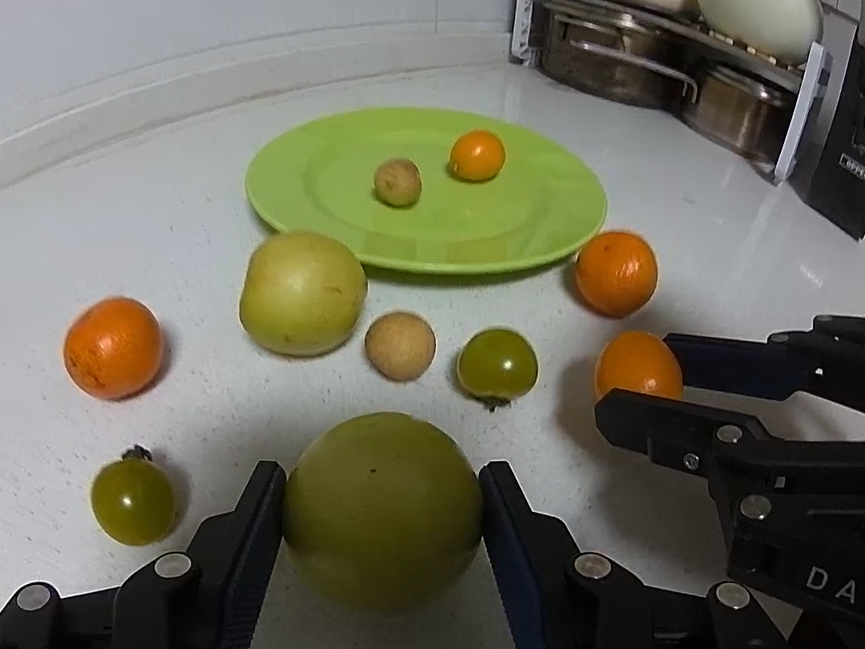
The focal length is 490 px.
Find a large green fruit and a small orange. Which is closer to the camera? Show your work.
Large green fruit: pixel (385, 495), depth ≈ 9.4 cm
Small orange: pixel (634, 361), depth ≈ 14.3 cm
Compare the depths: 9.4 < 14.3
Answer: large green fruit
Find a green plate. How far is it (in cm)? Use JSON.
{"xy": [540, 208], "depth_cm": 27.4}
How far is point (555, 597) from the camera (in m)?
0.070
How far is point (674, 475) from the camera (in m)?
0.159
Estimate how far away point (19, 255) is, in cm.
25.9
